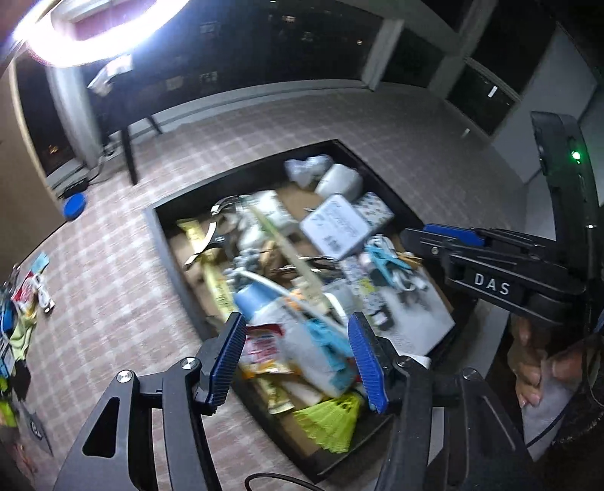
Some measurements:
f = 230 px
How far from the camera would you say the blue cap near [264, 302] is? Answer: About 23.4 centimetres from the camera.
Quick one: depth of the pink-and-grey checked carpet near [125, 264]? Answer: The camera is 25.9 centimetres from the pink-and-grey checked carpet near [125, 264].
How far does pixel [267, 393] lie from the point of view of this shot? Answer: About 20.7 centimetres from the camera.
Tell me if the printed label near [336, 227] is nearer to the camera than 14 centimetres. Reply YES or NO. Answer: NO
How far from the camera would you say the shallow black rectangular container near [163, 243] is? Answer: 23.9 centimetres, roughly.
What is the depth value of the white pouch near [338, 183]? Answer: Roughly 33.8 centimetres.
